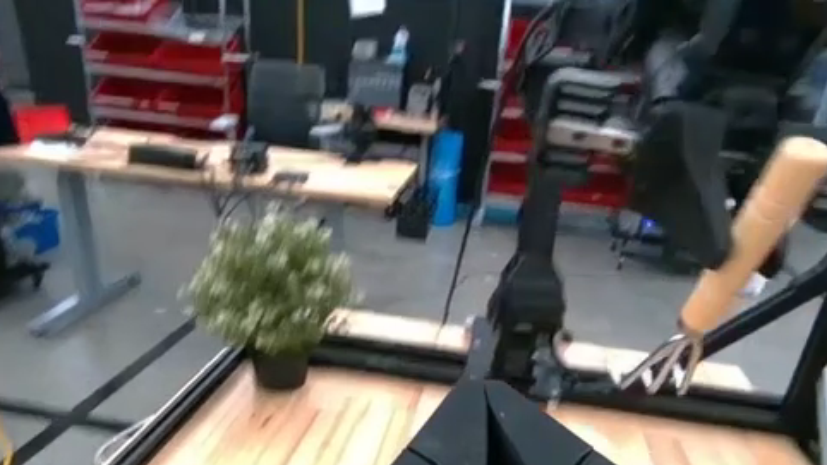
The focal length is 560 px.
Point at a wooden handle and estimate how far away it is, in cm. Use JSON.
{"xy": [800, 162], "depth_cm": 18.9}
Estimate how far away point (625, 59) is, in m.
0.373
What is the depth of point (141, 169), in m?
2.025
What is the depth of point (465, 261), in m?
3.763
